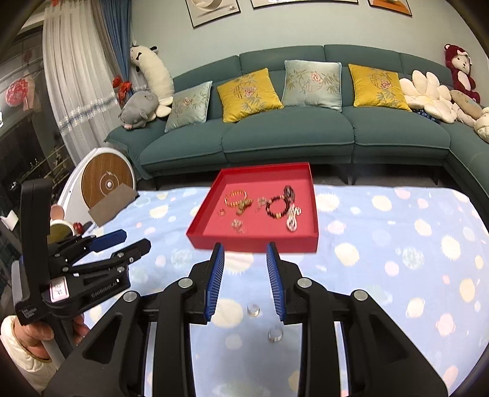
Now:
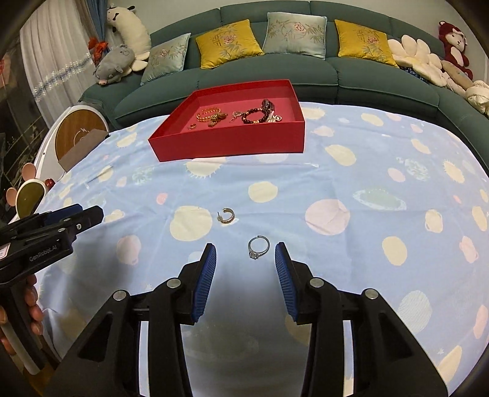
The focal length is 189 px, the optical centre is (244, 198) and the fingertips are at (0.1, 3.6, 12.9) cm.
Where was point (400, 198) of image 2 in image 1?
[389, 292]
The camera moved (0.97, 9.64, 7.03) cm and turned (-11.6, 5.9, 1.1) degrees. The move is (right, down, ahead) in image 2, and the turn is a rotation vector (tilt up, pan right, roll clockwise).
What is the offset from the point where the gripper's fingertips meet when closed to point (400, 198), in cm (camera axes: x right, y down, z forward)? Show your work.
Same point in image 1: (389, 292)
Lens distortion: too large to triangulate
Depth by eye ≈ 17.5 cm
Right of the camera ≈ 19.5 cm
Down from the camera ≈ 0.0 cm
Offset = (right, down, depth) − fingertips = (19.5, 0.0, 17.5) − (0.1, 3.6, 12.9) = (19.4, -3.6, 4.6) cm
Between the fingers? no
